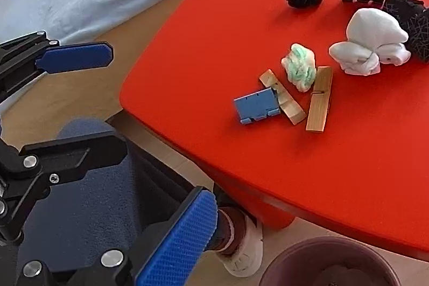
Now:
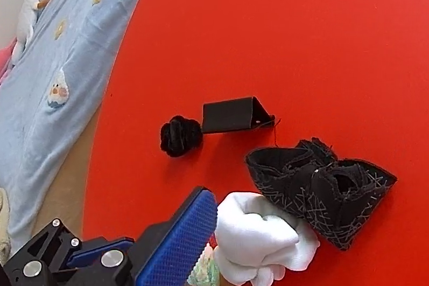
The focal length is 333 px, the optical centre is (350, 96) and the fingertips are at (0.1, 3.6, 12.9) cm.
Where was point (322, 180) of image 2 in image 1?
out of view
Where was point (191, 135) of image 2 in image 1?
out of view
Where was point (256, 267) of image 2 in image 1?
[372, 51]
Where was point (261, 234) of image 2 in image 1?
[392, 23]
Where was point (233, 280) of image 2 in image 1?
[351, 57]
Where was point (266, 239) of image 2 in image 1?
[393, 27]
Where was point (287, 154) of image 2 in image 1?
out of view
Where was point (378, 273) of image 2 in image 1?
out of view
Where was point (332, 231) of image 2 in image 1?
out of view
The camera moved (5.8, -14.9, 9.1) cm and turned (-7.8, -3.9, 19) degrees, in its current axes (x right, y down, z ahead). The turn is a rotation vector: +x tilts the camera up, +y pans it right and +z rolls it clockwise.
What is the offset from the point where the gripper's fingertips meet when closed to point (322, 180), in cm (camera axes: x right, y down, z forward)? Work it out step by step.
Same point in image 1: out of view, so can't triangulate
Depth by eye: about 13.1 cm
Right of the camera = (x - centre x) * depth / focal length = (322 - 350) * 13.1 / 333 = -1.1 cm
Down from the camera = (y - centre y) * depth / focal length = (180 - 96) * 13.1 / 333 = 3.3 cm
From the fingertips = (right, down, depth) - fingertips = (-1.1, 3.3, 13.1) - (0.1, 3.6, 12.9) = (-1.2, -0.3, 0.2) cm
Between the fingers? yes
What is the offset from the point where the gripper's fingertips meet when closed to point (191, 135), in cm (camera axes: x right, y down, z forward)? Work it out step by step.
Same point in image 1: out of view, so can't triangulate
Depth by eye: about 20.5 cm
Right of the camera: about -10.8 cm
Down from the camera: about 2.7 cm
From the fingertips = (right, down, depth) - fingertips = (-10.8, 2.7, 20.5) - (0.1, 3.6, 12.9) = (-10.9, -0.9, 7.6) cm
Between the fingers? no
